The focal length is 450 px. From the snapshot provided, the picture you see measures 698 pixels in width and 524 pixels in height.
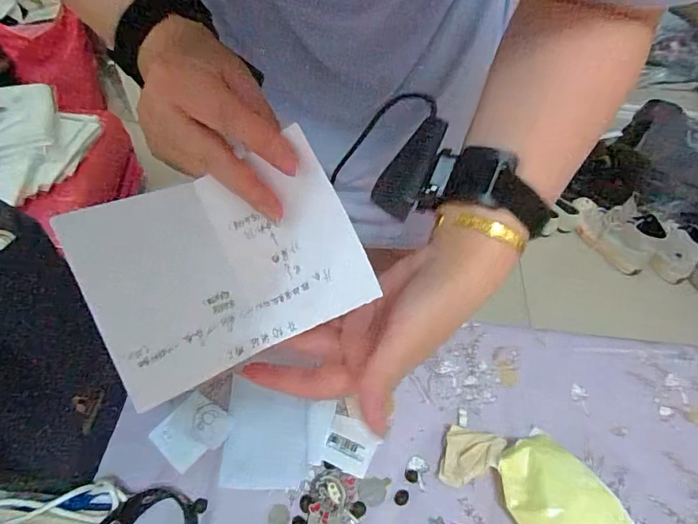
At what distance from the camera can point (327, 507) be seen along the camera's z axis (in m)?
0.395

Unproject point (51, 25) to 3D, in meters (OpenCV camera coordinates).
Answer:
(-0.772, -0.614, 1.170)

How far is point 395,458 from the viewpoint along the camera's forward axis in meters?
0.427

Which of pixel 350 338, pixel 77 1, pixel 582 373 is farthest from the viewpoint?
pixel 582 373

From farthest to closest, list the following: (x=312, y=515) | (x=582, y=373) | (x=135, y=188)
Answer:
(x=135, y=188) → (x=582, y=373) → (x=312, y=515)

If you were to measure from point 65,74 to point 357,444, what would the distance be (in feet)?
4.129

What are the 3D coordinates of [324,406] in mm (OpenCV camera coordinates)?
(-24, 143, 445)

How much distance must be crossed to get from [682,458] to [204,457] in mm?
473

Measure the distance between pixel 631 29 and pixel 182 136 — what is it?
0.849 ft

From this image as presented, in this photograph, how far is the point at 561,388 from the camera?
49.7 cm

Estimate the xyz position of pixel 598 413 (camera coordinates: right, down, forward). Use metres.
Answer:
(0.266, 0.162, 0.481)

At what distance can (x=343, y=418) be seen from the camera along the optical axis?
438mm

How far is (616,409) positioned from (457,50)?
16.23 inches

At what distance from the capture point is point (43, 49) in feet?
3.833

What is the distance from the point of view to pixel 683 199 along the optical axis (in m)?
1.263

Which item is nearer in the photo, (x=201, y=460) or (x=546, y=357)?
(x=201, y=460)

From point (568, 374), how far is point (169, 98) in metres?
0.485

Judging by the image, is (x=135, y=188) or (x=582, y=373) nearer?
(x=582, y=373)

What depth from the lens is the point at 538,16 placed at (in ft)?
0.879

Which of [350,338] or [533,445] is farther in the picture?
[533,445]

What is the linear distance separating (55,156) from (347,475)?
2.975 feet

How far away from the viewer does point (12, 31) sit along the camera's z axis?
3.732 feet

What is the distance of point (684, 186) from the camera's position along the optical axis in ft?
4.201
